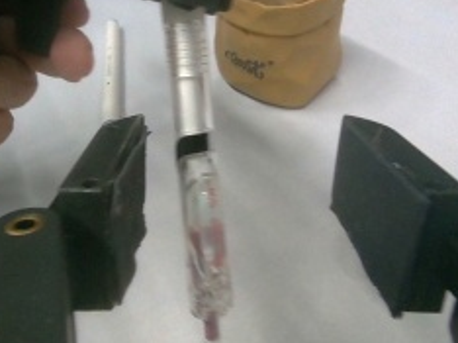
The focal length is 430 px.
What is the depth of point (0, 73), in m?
0.17
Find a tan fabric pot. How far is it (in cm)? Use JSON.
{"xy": [278, 26], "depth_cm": 23.5}
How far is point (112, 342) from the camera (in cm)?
19.3
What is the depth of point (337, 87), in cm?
28.8
